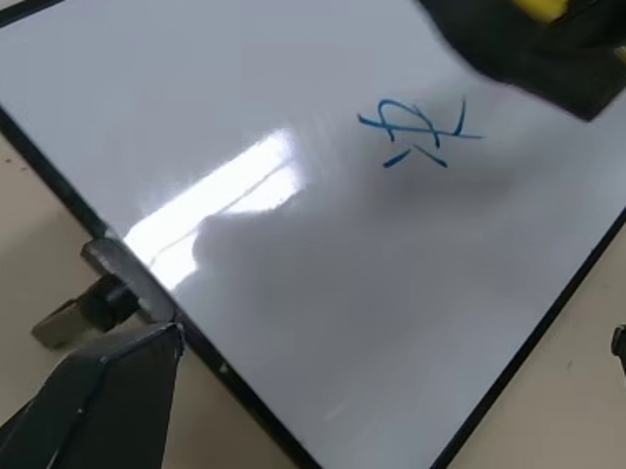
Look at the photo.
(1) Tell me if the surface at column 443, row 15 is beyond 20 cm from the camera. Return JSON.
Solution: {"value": false}
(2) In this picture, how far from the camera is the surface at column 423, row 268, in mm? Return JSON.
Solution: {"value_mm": 225}
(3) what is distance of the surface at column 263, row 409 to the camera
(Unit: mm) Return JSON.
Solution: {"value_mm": 178}
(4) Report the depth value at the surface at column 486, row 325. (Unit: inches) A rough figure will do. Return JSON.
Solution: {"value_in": 9}
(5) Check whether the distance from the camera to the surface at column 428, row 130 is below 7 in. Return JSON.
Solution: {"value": false}
